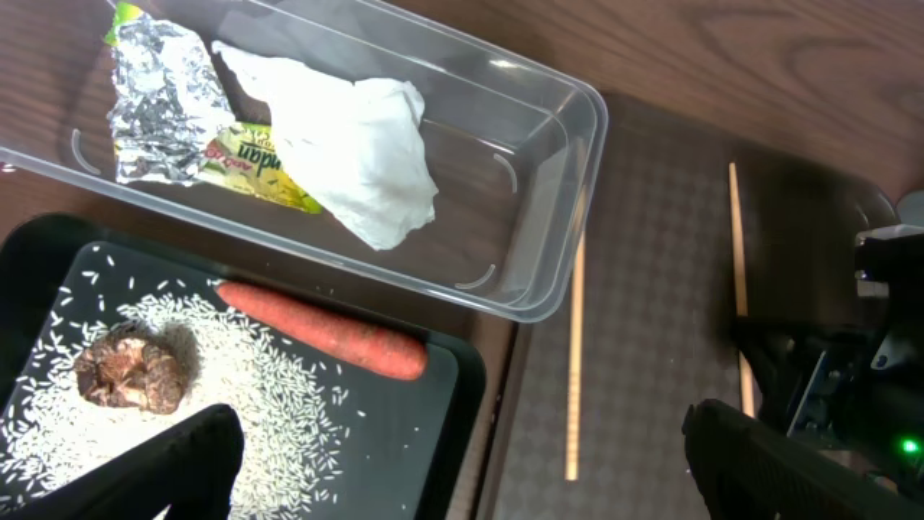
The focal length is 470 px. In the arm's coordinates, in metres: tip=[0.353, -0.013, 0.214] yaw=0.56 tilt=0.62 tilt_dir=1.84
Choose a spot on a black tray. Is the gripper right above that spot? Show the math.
Black tray: at (396, 481)
Spot straight below the gripper: (400, 357)
Error right in the picture ≈ 0.001 m
Error up in the picture ≈ -0.081 m
Picture right, in the arm's axes = (cos(yaw), sin(yaw)) = (cos(0.56), sin(0.56)) = (0.847, 0.531)
Picture up, in the arm's axes = (-sin(yaw), cos(yaw)) = (-0.531, 0.847)
Move = error right · picture right + error up · picture up = 0.001 · (0.847, 0.531) + (-0.081) · (-0.531, 0.847) = (0.044, -0.068) m
New position = tip + move = (0.353, -0.013) + (0.044, -0.068) = (0.397, -0.081) m
Distance to move = √(0.044² + (-0.068)²) = 0.081 m
Lined up (within 0.02 m)? 0.081 ≥ 0.02, so no
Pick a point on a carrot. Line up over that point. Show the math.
Carrot: at (367, 345)
Spot straight below the gripper: (400, 357)
Error right in the picture ≈ -0.020 m
Error up in the picture ≈ 0.007 m
Picture right, in the arm's axes = (cos(yaw), sin(yaw)) = (cos(0.56), sin(0.56)) = (0.847, 0.531)
Picture up, in the arm's axes = (-sin(yaw), cos(yaw)) = (-0.531, 0.847)
Move = error right · picture right + error up · picture up = -0.020 · (0.847, 0.531) + 0.007 · (-0.531, 0.847) = (-0.021, -0.005) m
New position = tip + move = (0.353, -0.013) + (-0.021, -0.005) = (0.332, -0.018) m
Distance to move = √((-0.021)² + (-0.005)²) = 0.022 m
Lined up before moving (within 0.02 m)? 0.022 ≥ 0.02, so no
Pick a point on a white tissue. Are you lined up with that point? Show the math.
White tissue: at (348, 142)
Spot straight below the gripper: (400, 357)
Error right in the picture ≈ -0.035 m
Error up in the picture ≈ 0.132 m
Picture right, in the arm's axes = (cos(yaw), sin(yaw)) = (cos(0.56), sin(0.56)) = (0.847, 0.531)
Picture up, in the arm's axes = (-sin(yaw), cos(yaw)) = (-0.531, 0.847)
Move = error right · picture right + error up · picture up = -0.035 · (0.847, 0.531) + 0.132 · (-0.531, 0.847) = (-0.100, 0.093) m
New position = tip + move = (0.353, -0.013) + (-0.100, 0.093) = (0.253, 0.080) m
Distance to move = √((-0.100)² + 0.093²) = 0.137 m
Lined up (within 0.02 m)? 0.137 ≥ 0.02, so no
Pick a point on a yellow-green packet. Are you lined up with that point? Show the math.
Yellow-green packet: at (241, 168)
Spot straight below the gripper: (400, 357)
Error right in the picture ≈ -0.100 m
Error up in the picture ≈ 0.115 m
Picture right, in the arm's axes = (cos(yaw), sin(yaw)) = (cos(0.56), sin(0.56)) = (0.847, 0.531)
Picture up, in the arm's axes = (-sin(yaw), cos(yaw)) = (-0.531, 0.847)
Move = error right · picture right + error up · picture up = -0.100 · (0.847, 0.531) + 0.115 · (-0.531, 0.847) = (-0.146, 0.044) m
New position = tip + move = (0.353, -0.013) + (-0.146, 0.044) = (0.207, 0.031) m
Distance to move = √((-0.146)² + 0.044²) = 0.152 m
Lined up (within 0.02 m)? 0.152 ≥ 0.02, so no
